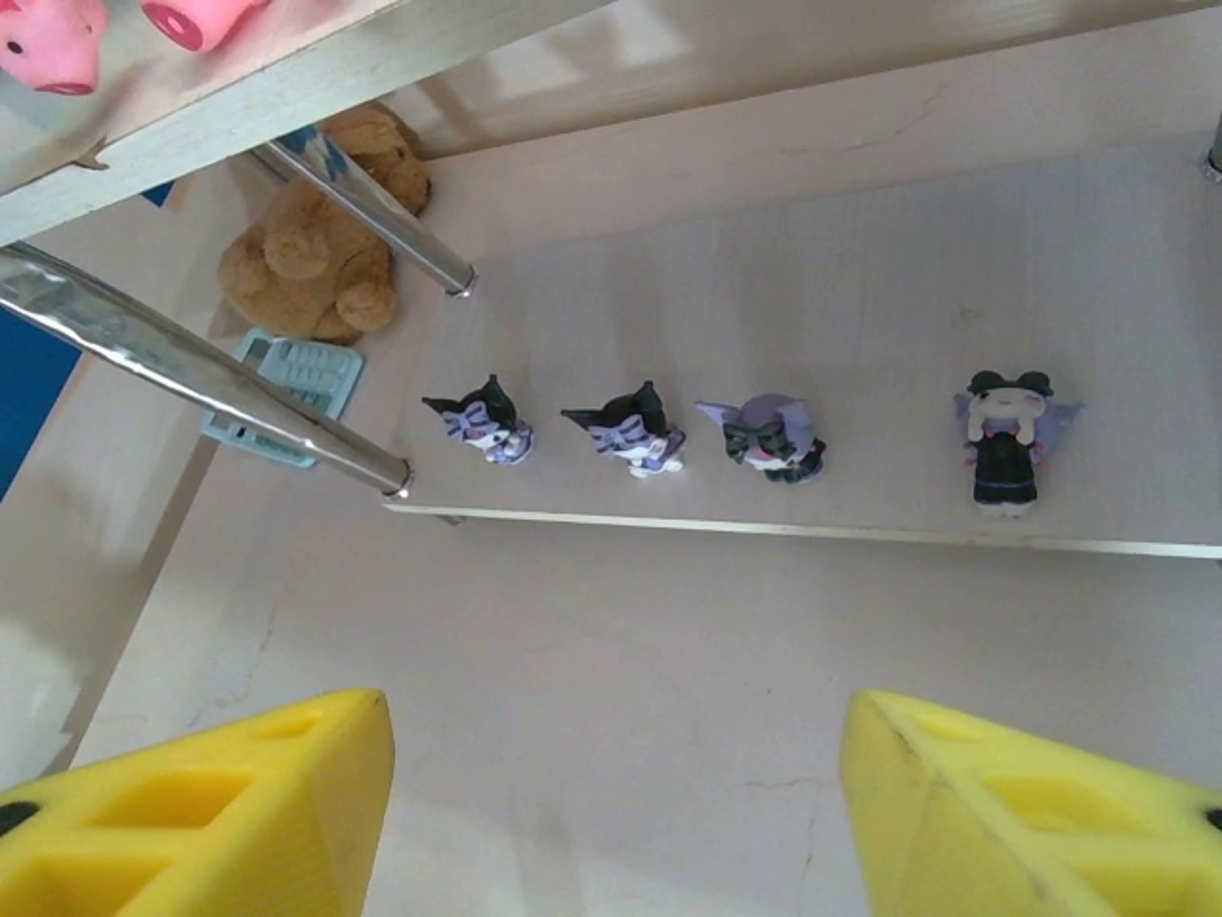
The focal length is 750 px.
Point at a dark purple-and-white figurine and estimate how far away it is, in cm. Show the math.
Pixel: (485, 421)
Endpoints: (457, 440), (512, 402)
Apparent size = sqrt((512 - 457)^2 + (440 - 402)^2) = 67 px
True size: about 3.9 cm
Distance from the camera = focal length * true size / apparent size = 750 * 3.9 / 67 = 43.7 cm
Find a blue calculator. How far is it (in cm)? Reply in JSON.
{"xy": [319, 373], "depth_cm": 70.0}
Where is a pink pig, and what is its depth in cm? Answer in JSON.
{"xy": [48, 37], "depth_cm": 18.8}
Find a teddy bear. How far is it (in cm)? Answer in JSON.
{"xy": [308, 272], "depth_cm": 63.3}
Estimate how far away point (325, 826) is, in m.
0.075
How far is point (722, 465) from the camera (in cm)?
39.5
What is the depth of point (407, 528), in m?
0.587
